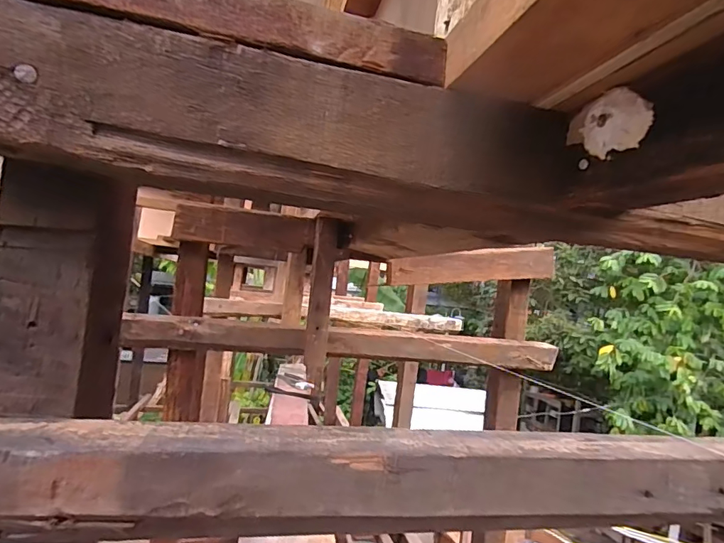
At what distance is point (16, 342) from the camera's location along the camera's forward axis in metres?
0.282

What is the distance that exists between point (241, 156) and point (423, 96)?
0.358 feet

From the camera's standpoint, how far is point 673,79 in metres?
0.214

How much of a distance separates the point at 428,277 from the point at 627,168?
2.486 feet

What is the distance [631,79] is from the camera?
23.4 centimetres

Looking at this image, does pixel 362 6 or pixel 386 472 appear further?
pixel 362 6

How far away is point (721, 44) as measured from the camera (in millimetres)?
190

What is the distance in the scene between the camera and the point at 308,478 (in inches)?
10.34

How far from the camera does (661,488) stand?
30.2 centimetres

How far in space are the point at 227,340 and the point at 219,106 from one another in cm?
69.2

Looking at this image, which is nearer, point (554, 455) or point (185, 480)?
point (185, 480)

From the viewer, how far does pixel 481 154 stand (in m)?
0.282

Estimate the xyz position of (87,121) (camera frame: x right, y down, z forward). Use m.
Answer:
(-0.135, -0.074, 0.241)

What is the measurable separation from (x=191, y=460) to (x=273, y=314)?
134.2cm

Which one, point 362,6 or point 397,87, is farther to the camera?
point 362,6

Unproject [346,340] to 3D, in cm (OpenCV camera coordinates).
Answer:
(-2.7, 13.4, 93.6)

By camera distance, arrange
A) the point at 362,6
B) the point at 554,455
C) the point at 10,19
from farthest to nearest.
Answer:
1. the point at 362,6
2. the point at 554,455
3. the point at 10,19

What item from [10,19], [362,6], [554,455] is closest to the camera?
[10,19]

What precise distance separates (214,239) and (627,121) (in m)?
0.788

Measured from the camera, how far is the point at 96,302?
11.80 inches

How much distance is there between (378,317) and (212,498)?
144.0 cm

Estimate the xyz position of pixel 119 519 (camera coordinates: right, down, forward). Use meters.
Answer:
(-0.122, 0.125, 0.250)

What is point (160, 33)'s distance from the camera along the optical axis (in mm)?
246
